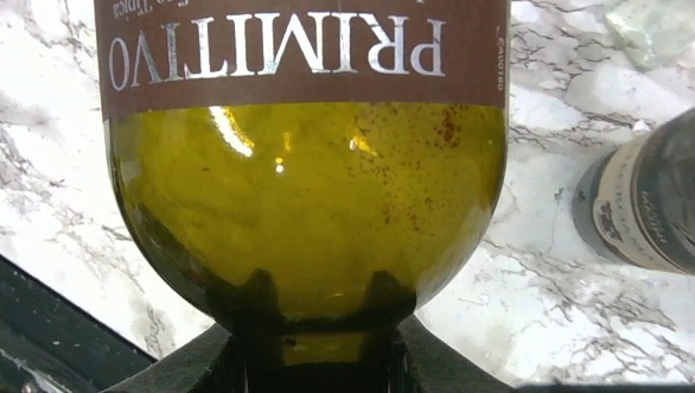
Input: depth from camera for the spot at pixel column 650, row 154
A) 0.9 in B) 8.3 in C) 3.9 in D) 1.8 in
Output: B
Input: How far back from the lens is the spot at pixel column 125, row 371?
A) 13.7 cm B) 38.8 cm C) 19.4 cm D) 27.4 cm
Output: B
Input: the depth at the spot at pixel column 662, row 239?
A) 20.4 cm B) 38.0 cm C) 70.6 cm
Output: A
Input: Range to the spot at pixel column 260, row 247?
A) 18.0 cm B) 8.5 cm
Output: B
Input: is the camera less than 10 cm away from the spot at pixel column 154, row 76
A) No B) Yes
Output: B
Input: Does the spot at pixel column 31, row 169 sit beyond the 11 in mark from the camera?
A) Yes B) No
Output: A
